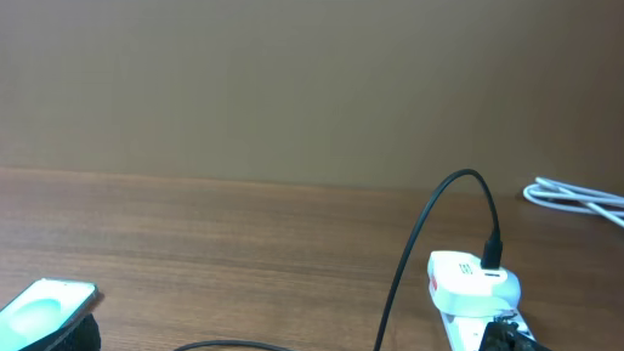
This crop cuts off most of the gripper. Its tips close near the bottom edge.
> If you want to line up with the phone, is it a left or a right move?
left
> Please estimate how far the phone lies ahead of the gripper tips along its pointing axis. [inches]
8.5
